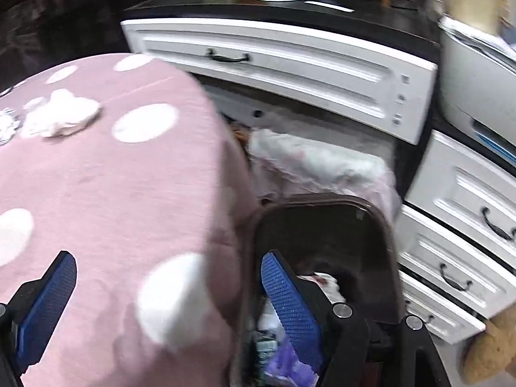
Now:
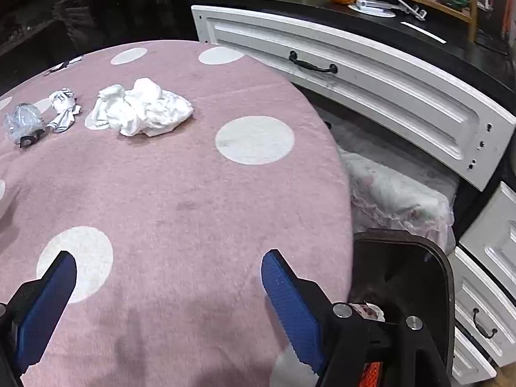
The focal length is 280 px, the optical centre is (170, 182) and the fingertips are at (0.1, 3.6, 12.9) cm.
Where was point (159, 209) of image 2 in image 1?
[66, 186]
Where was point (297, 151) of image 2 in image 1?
[177, 125]
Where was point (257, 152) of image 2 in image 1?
[144, 132]
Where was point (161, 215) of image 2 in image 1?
[67, 190]
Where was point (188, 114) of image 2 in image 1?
[95, 112]
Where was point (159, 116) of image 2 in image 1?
[71, 117]
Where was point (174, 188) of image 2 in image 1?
[79, 169]
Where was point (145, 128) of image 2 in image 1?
[60, 128]
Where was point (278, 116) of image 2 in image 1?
[168, 102]
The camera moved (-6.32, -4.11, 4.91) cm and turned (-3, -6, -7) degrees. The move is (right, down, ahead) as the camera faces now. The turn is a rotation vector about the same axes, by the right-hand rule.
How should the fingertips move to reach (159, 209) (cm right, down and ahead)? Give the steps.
Same point in image 1: (66, 186)
Lens distortion: too large to triangulate
Estimated depth ≈ 21.5 cm
Right of the camera = (x − centre x) × depth / focal length = (159 − 170) × 21.5 / 280 = -0.8 cm
Down from the camera = (y − centre y) × depth / focal length = (209 − 182) × 21.5 / 280 = 2.1 cm
Offset = (right, down, depth) − fingertips = (-0.8, 2.1, 21.5) − (0.1, 3.6, 12.9) = (-0.9, -1.5, 8.6) cm
If I closed now, would that point be between the fingertips? no
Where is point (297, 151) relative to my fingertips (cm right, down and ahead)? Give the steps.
Same point in image 1: (177, 125)
Lens distortion: too large to triangulate
Estimated depth ≈ 21.7 cm
Right of the camera ≈ 10.6 cm
Down from the camera ≈ -2.5 cm
Offset = (right, down, depth) − fingertips = (10.6, -2.5, 21.7) − (0.1, 3.6, 12.9) = (10.5, -6.1, 8.8) cm
If I closed now, would that point be between the fingertips? no
